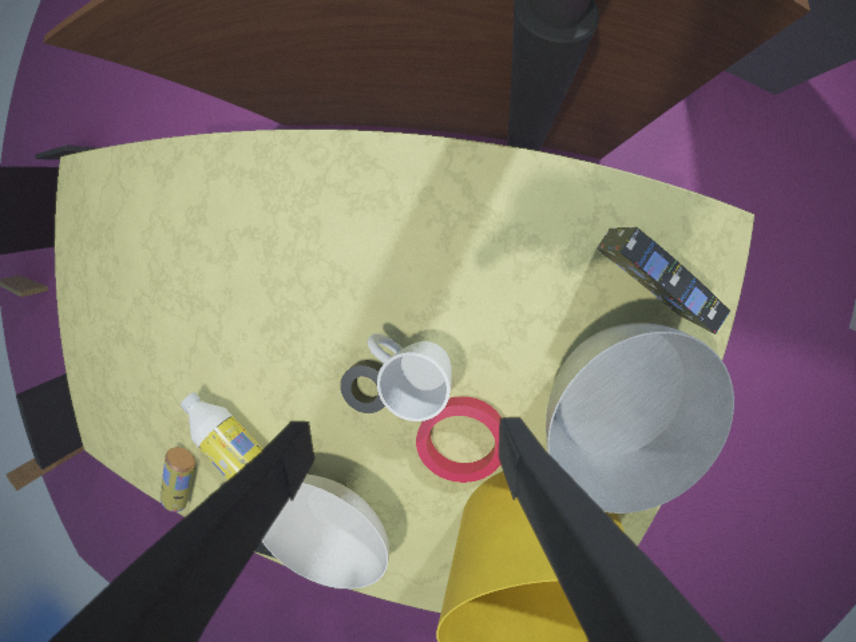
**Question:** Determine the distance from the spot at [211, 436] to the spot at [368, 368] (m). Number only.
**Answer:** 0.238

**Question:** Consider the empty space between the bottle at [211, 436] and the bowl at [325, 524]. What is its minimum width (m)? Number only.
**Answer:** 0.007

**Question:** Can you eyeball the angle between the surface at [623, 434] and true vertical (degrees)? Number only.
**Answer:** 90

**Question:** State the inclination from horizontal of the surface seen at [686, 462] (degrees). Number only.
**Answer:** 84

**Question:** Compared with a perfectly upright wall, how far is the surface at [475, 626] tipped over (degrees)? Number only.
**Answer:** 1

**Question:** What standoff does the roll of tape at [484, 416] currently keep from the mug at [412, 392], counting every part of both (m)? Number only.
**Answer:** 0.011

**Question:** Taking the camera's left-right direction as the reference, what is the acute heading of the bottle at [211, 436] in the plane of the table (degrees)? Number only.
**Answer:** 45

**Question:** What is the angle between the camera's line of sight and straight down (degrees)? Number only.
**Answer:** 17

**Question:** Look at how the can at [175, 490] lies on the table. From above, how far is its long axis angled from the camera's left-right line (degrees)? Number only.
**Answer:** 59

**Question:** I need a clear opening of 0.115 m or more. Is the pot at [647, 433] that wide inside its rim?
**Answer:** yes

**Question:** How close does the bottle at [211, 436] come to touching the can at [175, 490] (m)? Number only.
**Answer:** 0.092

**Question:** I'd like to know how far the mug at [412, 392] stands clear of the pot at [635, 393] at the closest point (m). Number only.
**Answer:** 0.092

